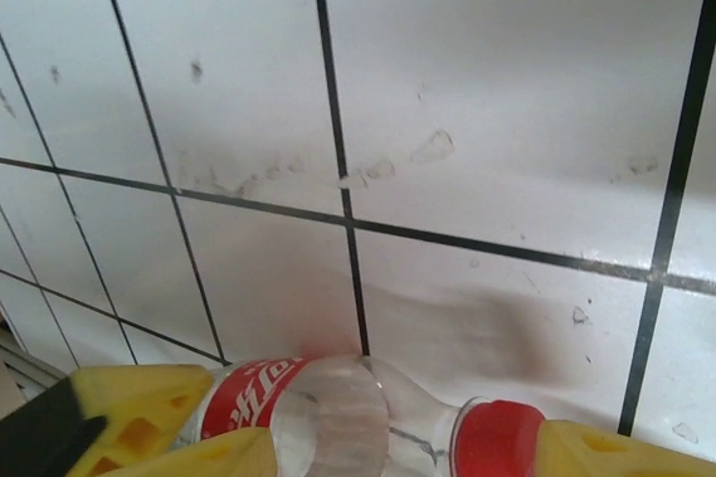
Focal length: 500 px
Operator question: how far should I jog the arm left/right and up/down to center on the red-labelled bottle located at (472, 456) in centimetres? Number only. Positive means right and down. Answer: +2.0, +3.4
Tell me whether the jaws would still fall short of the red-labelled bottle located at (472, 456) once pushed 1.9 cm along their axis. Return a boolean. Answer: true
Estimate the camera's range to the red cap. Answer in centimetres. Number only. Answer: 13.3
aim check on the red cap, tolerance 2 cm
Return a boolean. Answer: false
